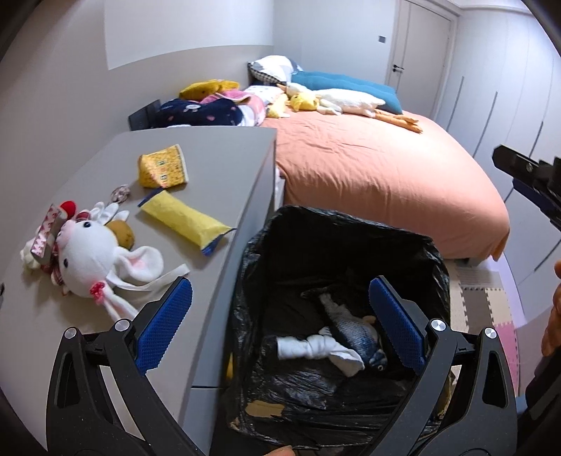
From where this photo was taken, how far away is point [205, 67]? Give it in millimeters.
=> 856 millimeters
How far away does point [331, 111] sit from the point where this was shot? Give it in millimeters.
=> 1352 millimeters
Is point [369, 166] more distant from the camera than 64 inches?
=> No
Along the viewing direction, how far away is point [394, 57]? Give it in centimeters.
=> 195.2 centimeters
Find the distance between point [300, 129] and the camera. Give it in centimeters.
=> 112.4 centimeters
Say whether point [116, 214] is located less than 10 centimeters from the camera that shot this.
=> No
